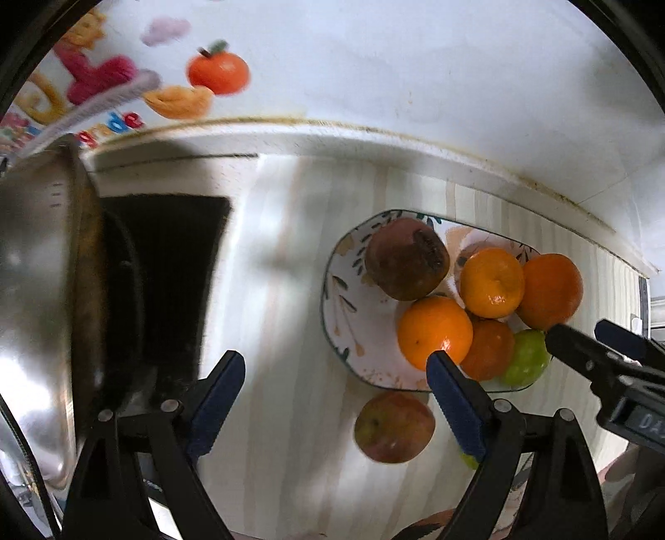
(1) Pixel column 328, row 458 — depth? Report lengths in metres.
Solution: 0.21
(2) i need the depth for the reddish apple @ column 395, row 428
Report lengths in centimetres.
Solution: 16
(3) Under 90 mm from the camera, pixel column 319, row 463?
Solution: no
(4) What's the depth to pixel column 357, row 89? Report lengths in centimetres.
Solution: 17
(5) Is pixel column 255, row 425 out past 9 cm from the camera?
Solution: yes
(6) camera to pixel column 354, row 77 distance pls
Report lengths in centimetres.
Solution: 15
